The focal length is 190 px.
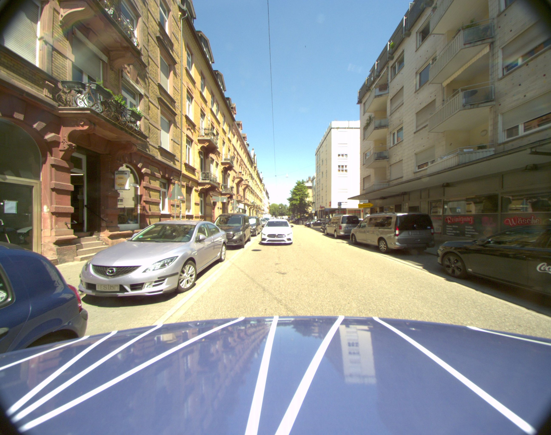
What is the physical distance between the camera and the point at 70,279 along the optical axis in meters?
2.94

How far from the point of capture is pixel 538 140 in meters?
6.90

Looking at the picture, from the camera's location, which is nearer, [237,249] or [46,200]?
[46,200]

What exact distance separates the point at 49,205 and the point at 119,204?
3.99 metres

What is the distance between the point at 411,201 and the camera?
46.6ft

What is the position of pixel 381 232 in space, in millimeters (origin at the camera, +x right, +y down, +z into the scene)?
(4687, 561, 8620)

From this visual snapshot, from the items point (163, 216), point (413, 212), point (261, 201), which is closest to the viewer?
point (163, 216)

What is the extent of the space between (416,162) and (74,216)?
18.2m

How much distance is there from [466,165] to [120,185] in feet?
47.2

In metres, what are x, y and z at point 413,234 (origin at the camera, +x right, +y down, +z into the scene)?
(5.35, 0.57, 7.55)

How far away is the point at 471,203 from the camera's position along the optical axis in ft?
41.5

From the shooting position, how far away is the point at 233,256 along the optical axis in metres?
8.26

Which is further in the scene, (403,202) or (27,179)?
(403,202)

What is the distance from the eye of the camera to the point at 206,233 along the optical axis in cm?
559

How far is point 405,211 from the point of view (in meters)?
14.8

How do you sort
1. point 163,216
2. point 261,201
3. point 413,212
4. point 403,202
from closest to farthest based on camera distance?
point 163,216, point 413,212, point 403,202, point 261,201

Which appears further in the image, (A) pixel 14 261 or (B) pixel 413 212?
(B) pixel 413 212

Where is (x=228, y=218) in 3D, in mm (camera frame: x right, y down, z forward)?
(-2521, -43, 10217)

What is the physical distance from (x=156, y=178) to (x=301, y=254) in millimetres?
8672

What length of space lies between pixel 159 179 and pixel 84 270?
9.44 metres

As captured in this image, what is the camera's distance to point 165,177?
11.5m

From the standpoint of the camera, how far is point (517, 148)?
7524 millimetres

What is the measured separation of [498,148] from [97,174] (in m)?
16.0
